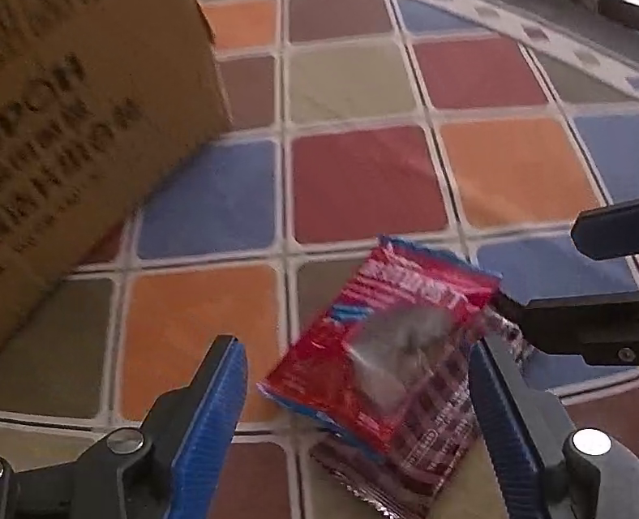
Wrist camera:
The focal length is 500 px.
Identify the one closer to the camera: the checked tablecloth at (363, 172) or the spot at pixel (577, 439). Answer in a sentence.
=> Of the checked tablecloth at (363, 172) and the spot at pixel (577, 439), the one in front from the camera's view is the spot at pixel (577, 439).
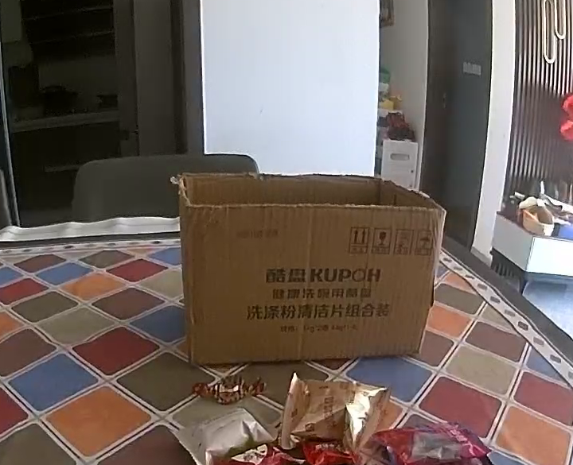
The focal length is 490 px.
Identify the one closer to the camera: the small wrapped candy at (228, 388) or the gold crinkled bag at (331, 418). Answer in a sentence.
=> Of the small wrapped candy at (228, 388) and the gold crinkled bag at (331, 418), the one in front from the camera's view is the gold crinkled bag.
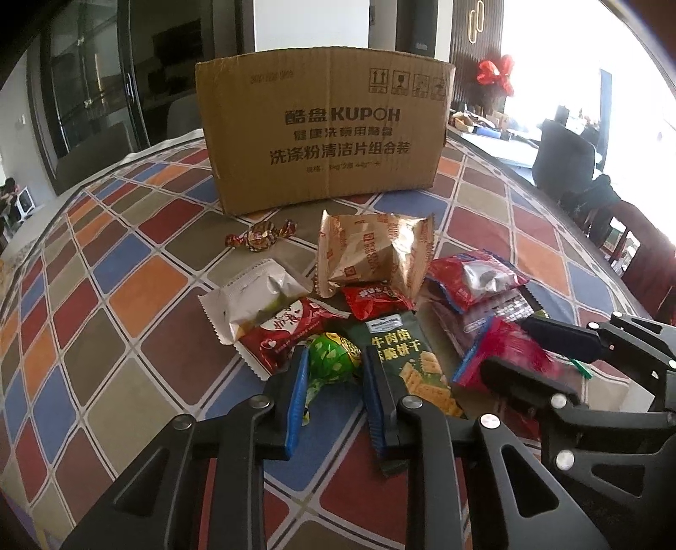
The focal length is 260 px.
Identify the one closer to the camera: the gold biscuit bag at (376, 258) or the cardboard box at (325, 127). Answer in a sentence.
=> Of the gold biscuit bag at (376, 258) and the cardboard box at (325, 127), the one in front from the camera's view is the gold biscuit bag.
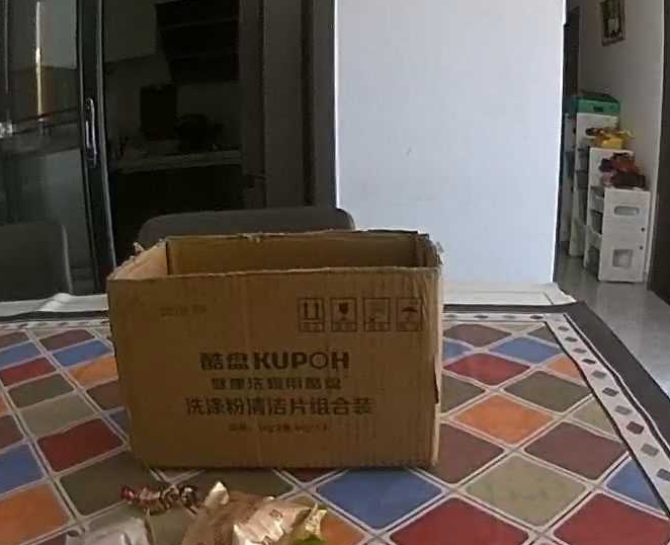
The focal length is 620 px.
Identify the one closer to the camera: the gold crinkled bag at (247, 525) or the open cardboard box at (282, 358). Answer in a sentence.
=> Of the gold crinkled bag at (247, 525) and the open cardboard box at (282, 358), the one in front from the camera's view is the gold crinkled bag.
